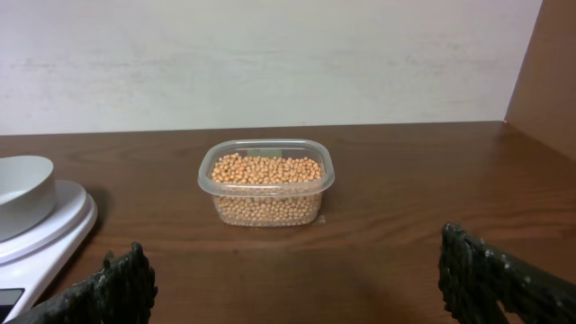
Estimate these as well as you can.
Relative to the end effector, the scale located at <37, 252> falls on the left.
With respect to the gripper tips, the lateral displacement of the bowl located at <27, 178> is 13 inches left.
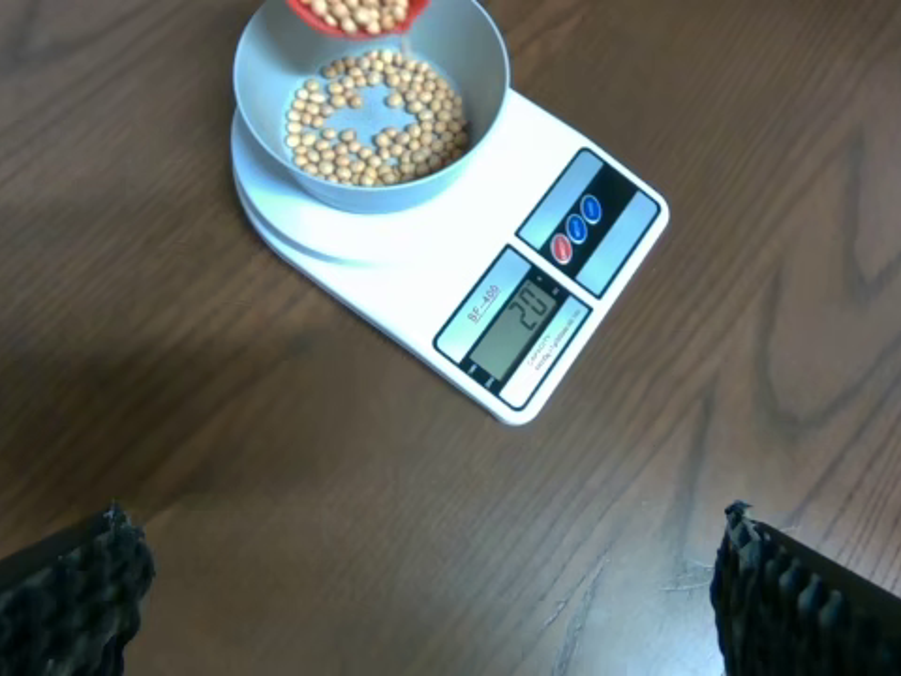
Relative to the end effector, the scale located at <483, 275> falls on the right.
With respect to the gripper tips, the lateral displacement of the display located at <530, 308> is 2 inches right.
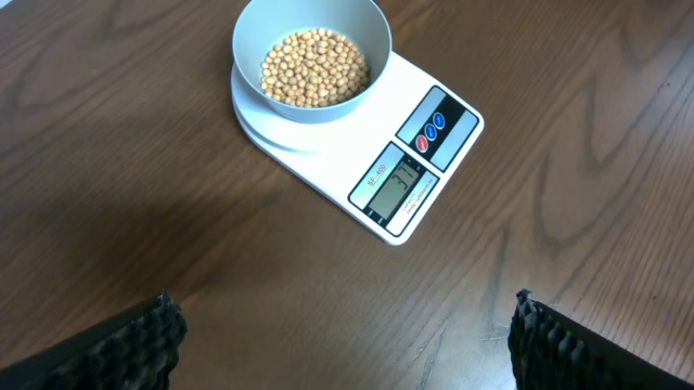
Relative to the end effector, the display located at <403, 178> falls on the right.
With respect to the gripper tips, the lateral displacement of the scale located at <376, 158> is 1 inch right.
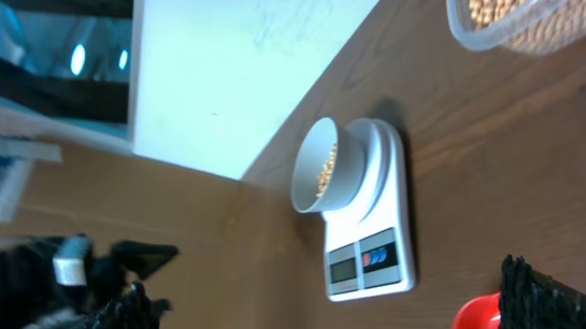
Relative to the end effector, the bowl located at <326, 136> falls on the right.
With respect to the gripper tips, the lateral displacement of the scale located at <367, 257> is 2 inches right.
